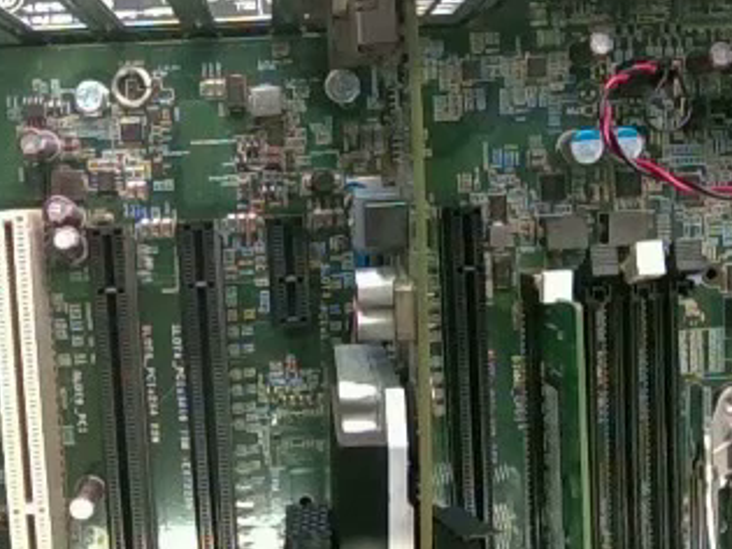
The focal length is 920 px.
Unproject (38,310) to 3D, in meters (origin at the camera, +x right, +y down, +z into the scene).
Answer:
(-0.074, 0.008, 0.203)

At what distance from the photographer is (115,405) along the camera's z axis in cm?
21.4

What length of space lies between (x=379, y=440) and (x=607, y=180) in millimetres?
121

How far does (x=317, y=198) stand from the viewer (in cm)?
21.7

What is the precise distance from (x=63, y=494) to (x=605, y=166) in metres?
0.150

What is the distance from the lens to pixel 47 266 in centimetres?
20.9

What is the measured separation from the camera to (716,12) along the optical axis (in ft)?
0.715

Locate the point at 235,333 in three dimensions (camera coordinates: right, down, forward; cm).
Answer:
(-3.1, 1.4, 21.7)

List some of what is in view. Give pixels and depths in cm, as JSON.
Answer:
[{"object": "motherboard", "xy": [175, 284], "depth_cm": 21.5}, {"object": "gpu", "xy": [379, 468], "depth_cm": 12.5}]

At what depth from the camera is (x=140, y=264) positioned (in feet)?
0.699

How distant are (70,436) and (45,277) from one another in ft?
0.124

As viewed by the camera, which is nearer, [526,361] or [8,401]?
[8,401]

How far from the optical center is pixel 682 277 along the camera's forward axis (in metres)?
0.217

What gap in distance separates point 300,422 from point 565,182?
3.37 inches

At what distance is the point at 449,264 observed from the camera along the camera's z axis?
0.717 feet

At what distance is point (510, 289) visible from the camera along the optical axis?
0.221 m
